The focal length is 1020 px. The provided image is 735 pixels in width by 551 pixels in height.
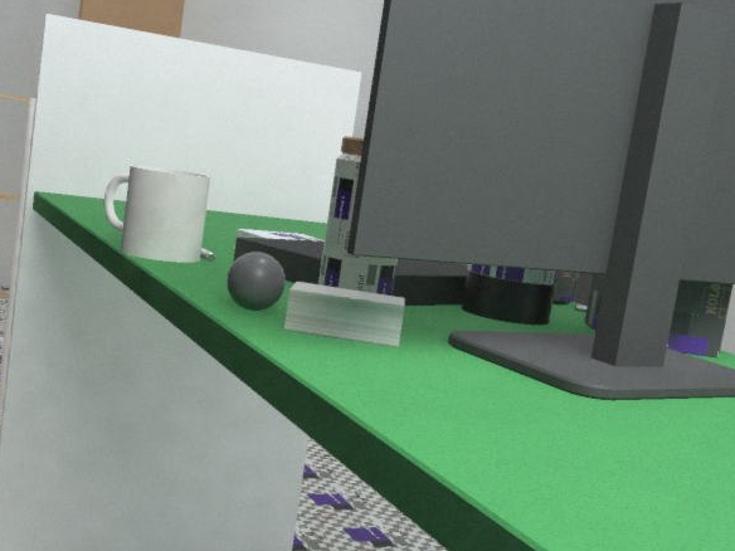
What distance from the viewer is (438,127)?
0.670m

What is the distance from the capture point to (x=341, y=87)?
179.8cm

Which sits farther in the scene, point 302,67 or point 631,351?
point 302,67

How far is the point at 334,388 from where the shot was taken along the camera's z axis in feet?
2.009

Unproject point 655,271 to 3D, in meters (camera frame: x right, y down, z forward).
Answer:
(0.218, -0.003, 0.775)

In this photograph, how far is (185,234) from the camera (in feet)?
3.442

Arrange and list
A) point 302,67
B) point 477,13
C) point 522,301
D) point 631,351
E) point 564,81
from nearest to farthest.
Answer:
1. point 477,13
2. point 564,81
3. point 631,351
4. point 522,301
5. point 302,67

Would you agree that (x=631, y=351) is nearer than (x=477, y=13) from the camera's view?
No

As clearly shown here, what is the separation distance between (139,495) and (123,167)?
565 mm

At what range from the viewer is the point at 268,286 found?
81.2 cm

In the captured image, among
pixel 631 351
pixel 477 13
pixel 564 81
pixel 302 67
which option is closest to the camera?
pixel 477 13

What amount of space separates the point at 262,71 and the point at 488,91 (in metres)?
1.097

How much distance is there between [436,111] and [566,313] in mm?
490

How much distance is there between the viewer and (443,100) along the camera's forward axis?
668 mm

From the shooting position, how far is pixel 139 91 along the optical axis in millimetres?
1646

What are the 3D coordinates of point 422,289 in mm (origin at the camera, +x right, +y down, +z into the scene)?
(53, 14, 995)

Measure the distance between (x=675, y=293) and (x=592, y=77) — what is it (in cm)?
18.3

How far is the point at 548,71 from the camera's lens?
71.3 cm

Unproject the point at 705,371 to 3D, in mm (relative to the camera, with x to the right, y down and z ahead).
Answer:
(266, 76, 806)

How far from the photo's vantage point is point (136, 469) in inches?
69.19

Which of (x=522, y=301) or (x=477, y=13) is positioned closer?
(x=477, y=13)

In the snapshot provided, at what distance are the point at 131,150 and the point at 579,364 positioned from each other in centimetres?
108.4

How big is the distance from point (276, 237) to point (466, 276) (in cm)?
25.1
